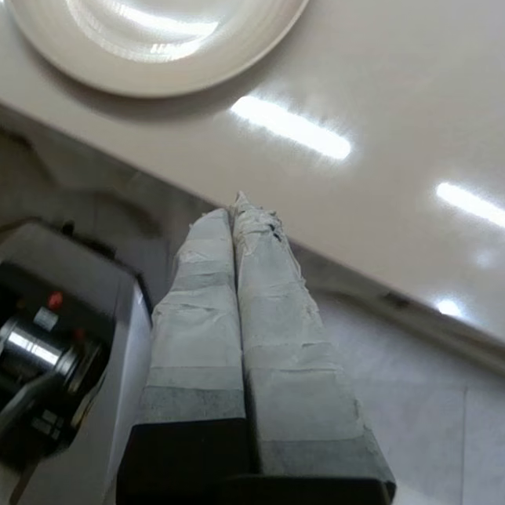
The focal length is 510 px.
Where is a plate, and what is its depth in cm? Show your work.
Position in the image: (151, 30)
Edges: (21, 30), (288, 30)
Apparent size = 288 - 21 = 267 px
Physical size ≈ 16.9 cm
Depth = focal length · physical size / apparent size = 510 · 16.9 / 267 = 32.3 cm
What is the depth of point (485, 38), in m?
0.319
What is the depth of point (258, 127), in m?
0.326
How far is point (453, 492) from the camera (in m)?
1.177
